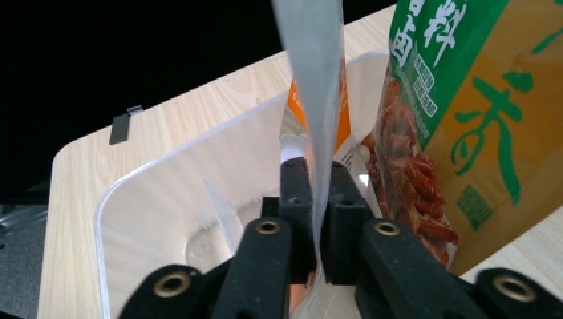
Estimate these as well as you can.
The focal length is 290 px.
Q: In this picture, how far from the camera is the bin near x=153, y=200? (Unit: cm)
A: That's 21.3 centimeters.
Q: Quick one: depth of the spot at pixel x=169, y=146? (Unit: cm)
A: About 32.3 centimeters from the camera.
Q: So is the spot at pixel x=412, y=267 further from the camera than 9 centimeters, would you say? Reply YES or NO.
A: NO
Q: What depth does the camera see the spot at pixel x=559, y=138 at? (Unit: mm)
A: Estimated at 76 millimeters.
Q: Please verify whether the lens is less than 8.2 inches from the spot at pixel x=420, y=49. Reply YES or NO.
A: YES
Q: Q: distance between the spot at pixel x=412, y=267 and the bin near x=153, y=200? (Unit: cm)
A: About 19.8 centimeters.
